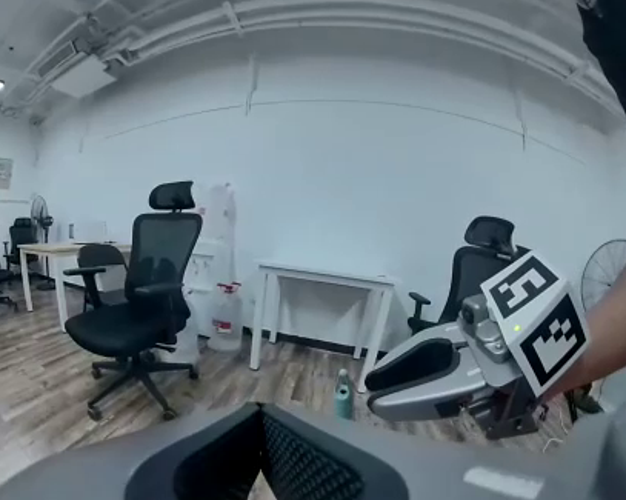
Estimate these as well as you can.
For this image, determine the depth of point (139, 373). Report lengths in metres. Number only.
0.87
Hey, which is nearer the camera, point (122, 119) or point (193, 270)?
point (193, 270)
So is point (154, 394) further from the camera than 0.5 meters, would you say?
yes
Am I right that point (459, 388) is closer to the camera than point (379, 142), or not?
yes
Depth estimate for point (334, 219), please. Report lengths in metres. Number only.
1.91
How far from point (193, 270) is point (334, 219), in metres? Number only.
1.23
